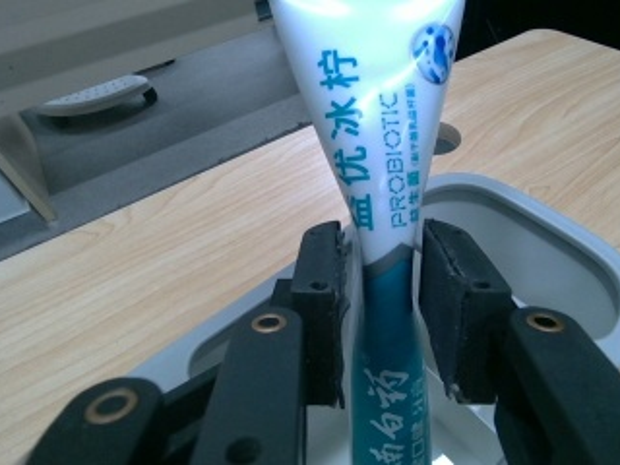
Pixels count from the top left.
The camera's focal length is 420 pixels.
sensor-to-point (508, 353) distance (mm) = 66
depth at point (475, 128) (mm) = 351
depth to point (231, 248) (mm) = 291
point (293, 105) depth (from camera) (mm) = 1569
